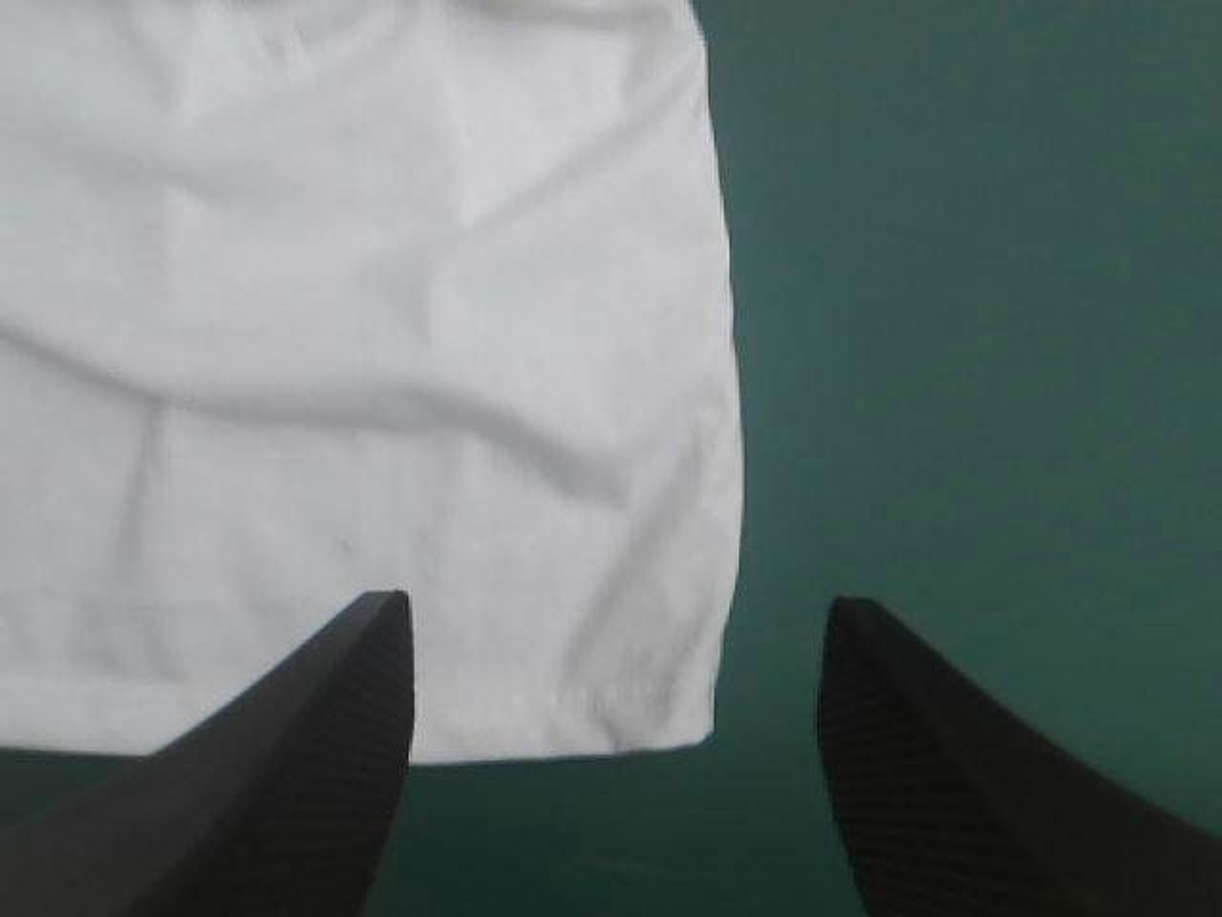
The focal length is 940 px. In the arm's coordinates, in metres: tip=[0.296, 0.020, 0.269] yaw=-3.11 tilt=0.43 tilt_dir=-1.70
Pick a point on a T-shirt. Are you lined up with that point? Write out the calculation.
T-shirt: pixel (367, 272)
Spot straight below the gripper: (567, 549)
Error right in the image ≈ -0.065 m
Error up in the image ≈ 0.087 m
Image right, in the arm's axes = (cos(yaw), sin(yaw)) = (cos(-3.11), sin(-3.11)) = (-1.000, -0.032)
Image up, in the arm's axes = (-sin(yaw), cos(yaw)) = (0.032, -1.000)
Move = error right × image right + error up × image up = -0.065 × (-1.000, -0.032) + 0.087 × (0.032, -1.000) = (0.068, -0.085) m
New position = tip + move = (0.296, 0.020) + (0.068, -0.085) = (0.364, -0.065) m
Distance to move = √(0.068² + (-0.085)²) = 0.109 m
Lined up (within 0.02 m)? 0.109 ≥ 0.02, so no
